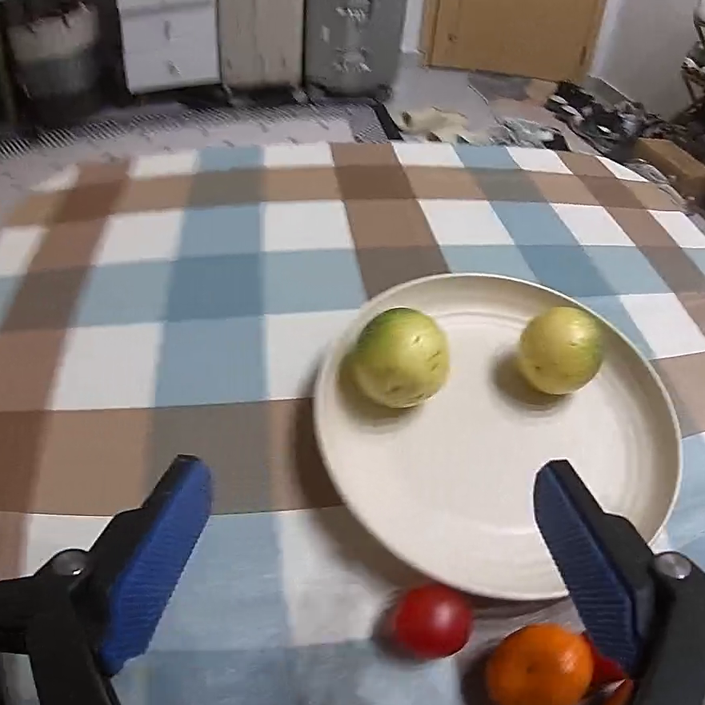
(1) If the left and right halves of the photo were swapped, would the part of the cream plate at [490, 518] end up in the left half?
Solution: yes
(2) To shift the view from the yellower fruit at [560, 351] toward the greener fruit at [400, 358], should the camera pan right or left?
Solution: left
(3) To increase the gap between the greener fruit at [400, 358] and the yellower fruit at [560, 351] by moving only the greener fruit at [400, 358], do I sweep it left or right in the image?
Solution: left
(4) Is it false that the cream plate at [490, 518] sits left of the photo's centre?
Solution: yes
